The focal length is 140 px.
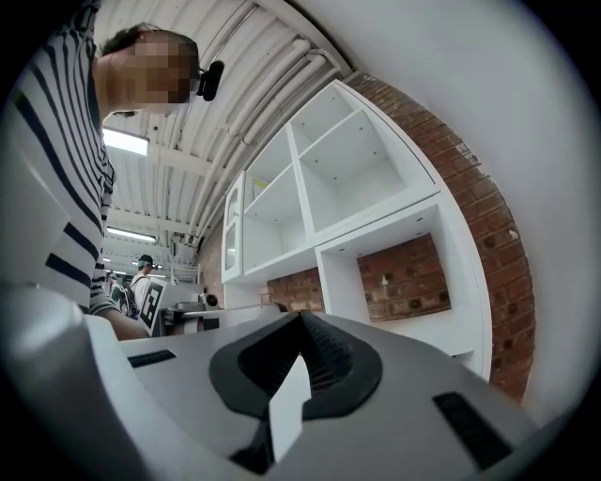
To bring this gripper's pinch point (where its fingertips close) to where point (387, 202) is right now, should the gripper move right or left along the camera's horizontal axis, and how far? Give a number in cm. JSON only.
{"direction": "right", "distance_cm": 16.9}

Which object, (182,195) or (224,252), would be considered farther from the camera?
(182,195)

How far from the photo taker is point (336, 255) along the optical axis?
37.7cm

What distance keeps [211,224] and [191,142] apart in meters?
1.423

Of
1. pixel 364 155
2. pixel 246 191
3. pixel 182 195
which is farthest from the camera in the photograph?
pixel 182 195

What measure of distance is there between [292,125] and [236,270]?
0.736 meters

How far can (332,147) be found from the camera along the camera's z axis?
0.427 meters

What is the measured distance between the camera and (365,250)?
39.6 centimetres

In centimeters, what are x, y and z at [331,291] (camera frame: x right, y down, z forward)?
(6.7, 11.8, 30.6)

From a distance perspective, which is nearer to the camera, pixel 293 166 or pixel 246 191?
pixel 293 166

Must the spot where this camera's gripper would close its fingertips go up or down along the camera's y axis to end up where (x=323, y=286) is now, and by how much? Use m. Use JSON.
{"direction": "down", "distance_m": 0.052}

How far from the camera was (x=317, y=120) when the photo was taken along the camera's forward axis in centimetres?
57.0

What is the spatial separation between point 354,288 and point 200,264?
3479 millimetres

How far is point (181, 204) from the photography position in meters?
2.167

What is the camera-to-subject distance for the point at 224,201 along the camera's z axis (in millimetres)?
1887

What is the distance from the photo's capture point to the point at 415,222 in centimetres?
24.0

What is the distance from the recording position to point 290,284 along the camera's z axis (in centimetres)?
82.7

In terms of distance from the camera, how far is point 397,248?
1.533 ft

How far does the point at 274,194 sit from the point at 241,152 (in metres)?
1.044

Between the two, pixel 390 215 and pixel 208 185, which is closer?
pixel 390 215

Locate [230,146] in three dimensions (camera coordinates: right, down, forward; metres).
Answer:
(-0.758, -1.003, 1.270)

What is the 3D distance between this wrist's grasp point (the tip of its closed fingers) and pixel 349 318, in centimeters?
29.0

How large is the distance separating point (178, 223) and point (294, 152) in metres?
3.405

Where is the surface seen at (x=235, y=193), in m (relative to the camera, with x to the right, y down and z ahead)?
(-0.435, -0.300, 0.864)

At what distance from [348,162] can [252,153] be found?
4.099ft

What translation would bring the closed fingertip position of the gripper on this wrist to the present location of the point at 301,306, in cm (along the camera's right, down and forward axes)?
(1.1, 31.8, 63.2)

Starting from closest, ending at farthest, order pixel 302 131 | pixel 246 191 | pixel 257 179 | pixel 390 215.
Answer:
pixel 390 215 < pixel 302 131 < pixel 246 191 < pixel 257 179
